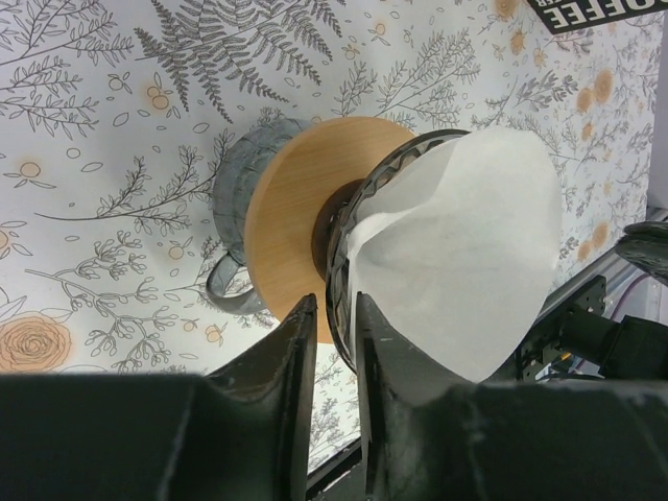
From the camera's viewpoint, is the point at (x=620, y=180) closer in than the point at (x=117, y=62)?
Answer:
No
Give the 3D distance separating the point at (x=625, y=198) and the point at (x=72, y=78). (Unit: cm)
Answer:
About 67.2 centimeters
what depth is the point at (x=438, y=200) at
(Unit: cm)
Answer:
About 16.0 centimeters
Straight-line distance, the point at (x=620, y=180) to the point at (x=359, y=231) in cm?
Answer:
About 58.0 centimeters
